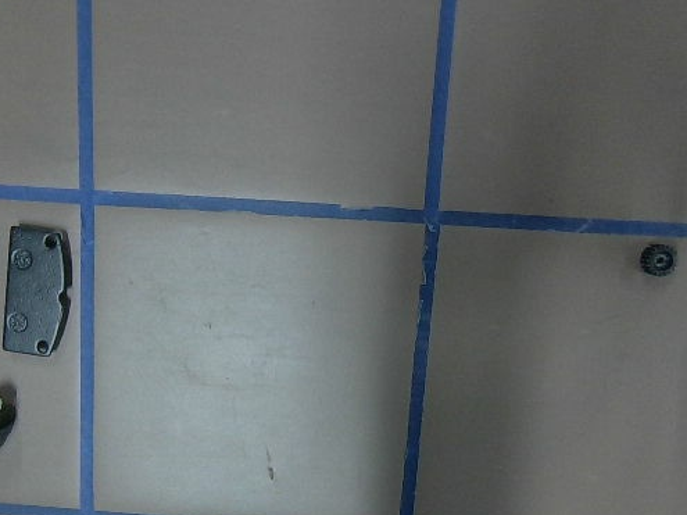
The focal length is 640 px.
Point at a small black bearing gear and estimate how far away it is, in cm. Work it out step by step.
Location: (658, 258)
Edges: (640, 260), (676, 260)
Size in the image = 676 - 640 = 36 px
Physical size ≈ 2.3 cm
Distance = focal length × physical size / size in the image = 640 × 2.3 / 36 = 40.9 cm
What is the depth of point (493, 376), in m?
0.459
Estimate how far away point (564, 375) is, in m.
0.457
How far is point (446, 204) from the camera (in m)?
0.439
